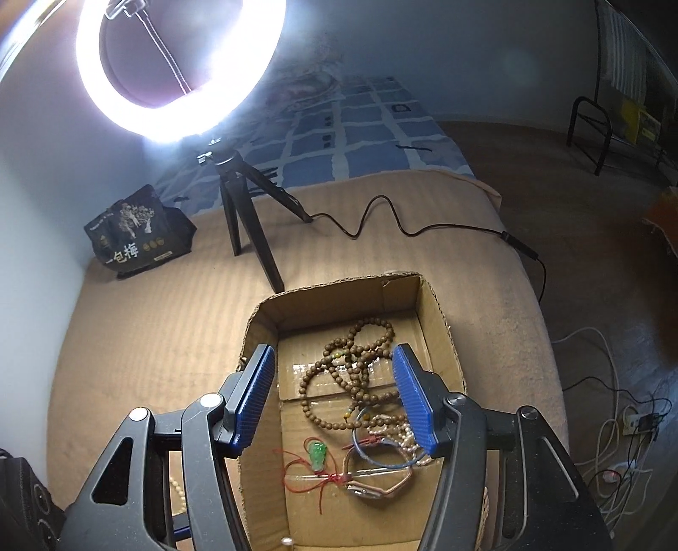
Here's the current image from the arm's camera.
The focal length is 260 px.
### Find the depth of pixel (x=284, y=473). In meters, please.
0.197 m

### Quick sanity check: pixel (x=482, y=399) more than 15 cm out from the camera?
yes

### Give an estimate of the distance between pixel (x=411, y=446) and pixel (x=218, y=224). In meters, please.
0.468 m

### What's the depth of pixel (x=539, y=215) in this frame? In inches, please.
28.4 in

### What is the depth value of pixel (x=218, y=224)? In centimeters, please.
45.6 cm

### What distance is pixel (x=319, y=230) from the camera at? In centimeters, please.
38.2 cm

